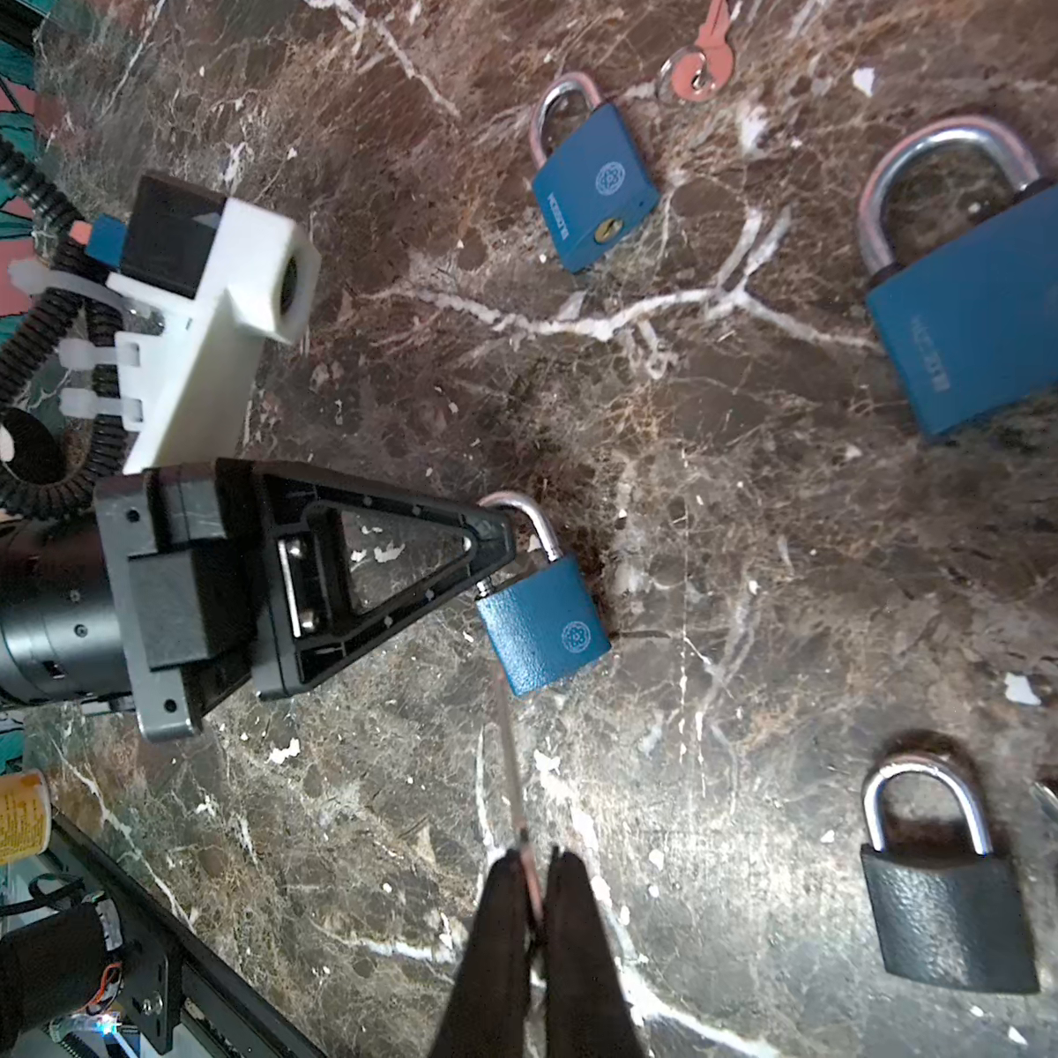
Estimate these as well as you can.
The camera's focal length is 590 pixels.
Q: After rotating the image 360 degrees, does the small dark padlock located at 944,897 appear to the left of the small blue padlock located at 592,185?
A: No.
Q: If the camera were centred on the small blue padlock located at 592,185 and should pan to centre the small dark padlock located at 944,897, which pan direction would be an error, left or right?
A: Left.
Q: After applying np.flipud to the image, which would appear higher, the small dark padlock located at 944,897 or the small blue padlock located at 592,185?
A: The small dark padlock.
